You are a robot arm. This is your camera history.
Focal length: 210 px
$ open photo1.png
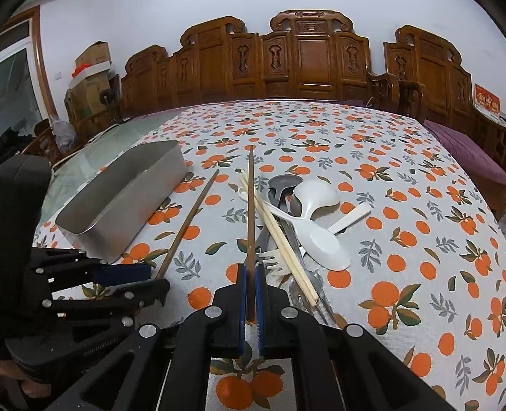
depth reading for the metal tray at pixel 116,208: 194 millimeters.
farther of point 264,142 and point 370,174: Point 264,142.
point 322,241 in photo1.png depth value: 171 millimeters.
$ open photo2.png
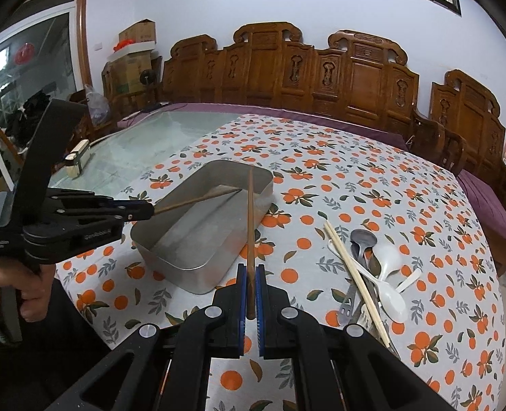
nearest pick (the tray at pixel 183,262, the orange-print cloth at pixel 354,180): The tray.
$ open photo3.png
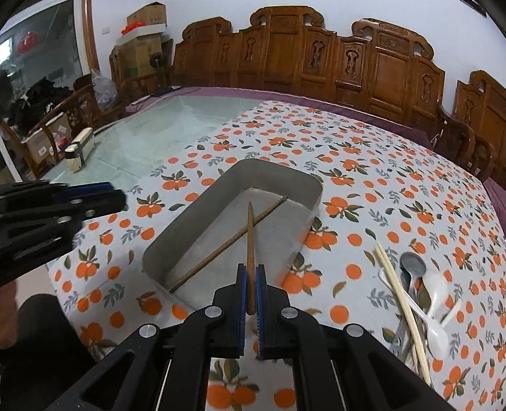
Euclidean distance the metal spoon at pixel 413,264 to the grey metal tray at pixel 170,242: 303 millimeters.
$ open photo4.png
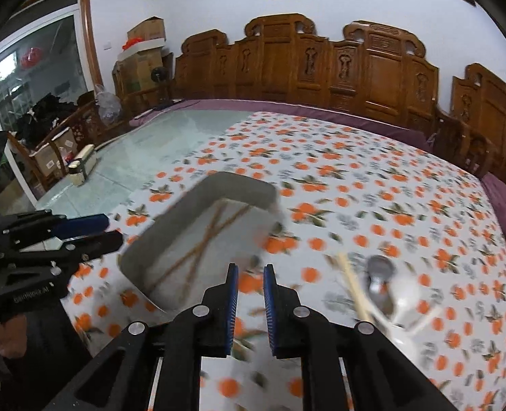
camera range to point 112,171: 518 millimeters.
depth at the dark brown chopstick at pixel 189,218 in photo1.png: 239 millimeters.
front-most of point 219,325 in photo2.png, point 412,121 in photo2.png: Point 219,325 in photo2.png.
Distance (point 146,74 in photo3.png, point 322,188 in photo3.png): 1923 millimeters.
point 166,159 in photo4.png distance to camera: 512 millimeters.
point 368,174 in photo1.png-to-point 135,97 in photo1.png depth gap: 1271 millimeters.
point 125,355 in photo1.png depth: 44 millimeters.
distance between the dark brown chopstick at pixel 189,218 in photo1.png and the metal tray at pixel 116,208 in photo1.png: 88 millimeters.
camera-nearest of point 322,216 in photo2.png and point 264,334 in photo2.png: Point 264,334 in photo2.png.
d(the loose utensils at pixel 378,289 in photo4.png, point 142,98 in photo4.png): 2013 millimeters.
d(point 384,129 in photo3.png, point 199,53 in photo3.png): 1508 millimeters.
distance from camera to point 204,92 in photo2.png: 1529 millimeters.
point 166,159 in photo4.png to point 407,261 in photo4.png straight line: 564 millimeters.
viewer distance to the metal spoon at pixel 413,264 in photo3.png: 208 millimeters.
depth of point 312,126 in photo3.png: 514 millimeters.
